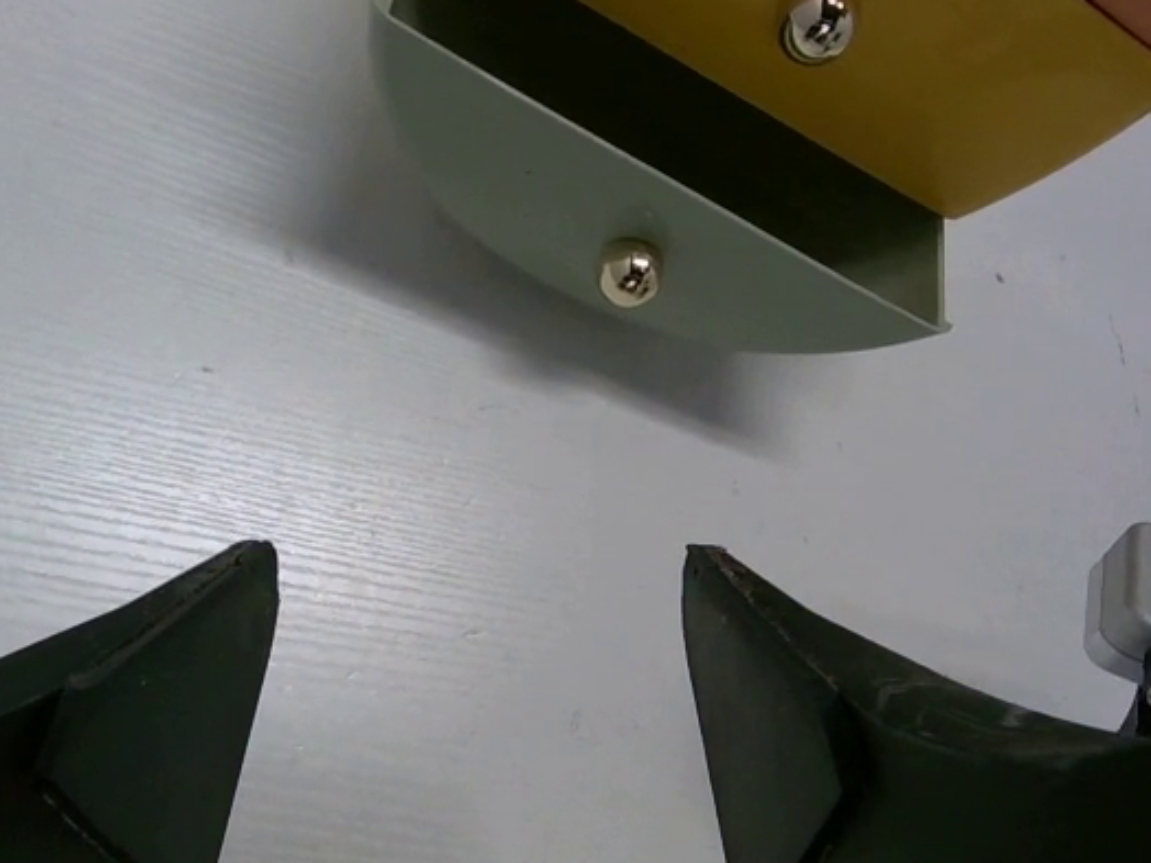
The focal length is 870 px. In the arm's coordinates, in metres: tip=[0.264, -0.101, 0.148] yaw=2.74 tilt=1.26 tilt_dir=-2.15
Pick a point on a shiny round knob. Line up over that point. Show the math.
Shiny round knob: at (627, 264)
Going straight down, the gripper lands at: (281, 647)
Offset right in the image ≈ 0.085 m
Offset up in the image ≈ 0.121 m
Image right, in the arm's axes = (cos(yaw), sin(yaw)) = (cos(2.74), sin(2.74)) = (-0.920, 0.391)
Image up, in the arm's axes = (-sin(yaw), cos(yaw)) = (-0.391, -0.920)
Move = offset right * image right + offset up * image up = 0.085 * (-0.920, 0.391) + 0.121 * (-0.391, -0.920) = (-0.126, -0.078) m
Goal = tip + move = (0.264, -0.101) + (-0.126, -0.078) = (0.138, -0.179) m
Length of the move = sqrt((-0.126)^2 + (-0.078)^2) = 0.148 m
Lined up to begin with (within 0.02 m)? 0.148 >= 0.02, so no
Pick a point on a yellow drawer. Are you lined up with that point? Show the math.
Yellow drawer: at (978, 77)
Going straight down, the gripper lands at: (281, 647)
Offset right in the image ≈ 0.159 m
Offset up in the image ≈ 0.162 m
Image right, in the arm's axes = (cos(yaw), sin(yaw)) = (cos(2.74), sin(2.74)) = (-0.920, 0.391)
Image up, in the arm's axes = (-sin(yaw), cos(yaw)) = (-0.391, -0.920)
Move = offset right * image right + offset up * image up = 0.159 * (-0.920, 0.391) + 0.162 * (-0.391, -0.920) = (-0.210, -0.087) m
Goal = tip + move = (0.264, -0.101) + (-0.210, -0.087) = (0.054, -0.188) m
Length of the move = sqrt((-0.210)^2 + (-0.087)^2) = 0.227 m
Lined up (within 0.02 m)? 0.227 >= 0.02, so no
